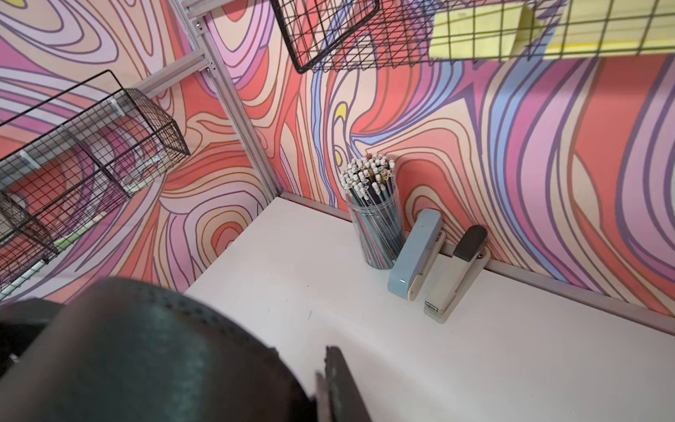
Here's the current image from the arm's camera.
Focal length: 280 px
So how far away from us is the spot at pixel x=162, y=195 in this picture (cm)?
59.5
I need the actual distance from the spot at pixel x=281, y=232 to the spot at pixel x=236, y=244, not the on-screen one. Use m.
0.124
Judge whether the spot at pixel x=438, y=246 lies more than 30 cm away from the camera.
Yes.
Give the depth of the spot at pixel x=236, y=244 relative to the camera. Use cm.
69.9
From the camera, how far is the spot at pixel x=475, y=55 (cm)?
16.8
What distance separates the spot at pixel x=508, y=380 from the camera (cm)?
38.6
